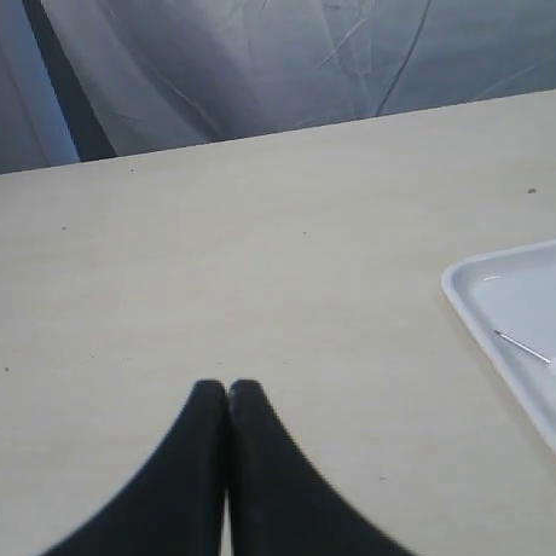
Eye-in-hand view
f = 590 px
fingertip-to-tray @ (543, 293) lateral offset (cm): right 19.7
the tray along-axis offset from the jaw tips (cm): 24.1
